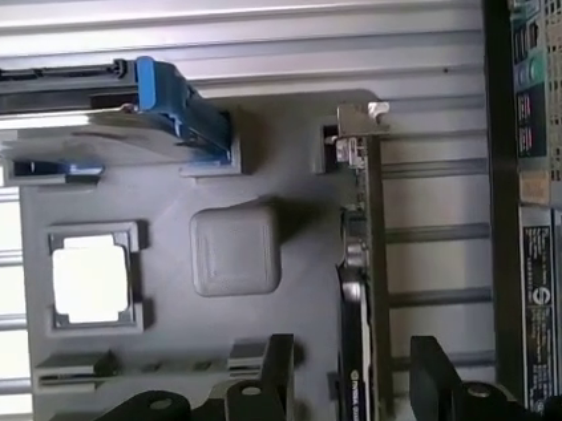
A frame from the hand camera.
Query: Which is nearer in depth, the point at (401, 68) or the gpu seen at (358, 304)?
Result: The gpu seen at (358, 304) is nearer.
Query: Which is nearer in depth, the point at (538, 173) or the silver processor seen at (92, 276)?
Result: The point at (538, 173) is nearer.
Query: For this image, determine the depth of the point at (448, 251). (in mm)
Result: The camera is 313 mm from the point at (448, 251).
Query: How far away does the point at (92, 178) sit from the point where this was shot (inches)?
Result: Looks like 12.4 in.
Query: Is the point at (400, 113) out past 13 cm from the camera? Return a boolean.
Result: true
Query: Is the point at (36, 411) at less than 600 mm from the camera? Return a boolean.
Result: true
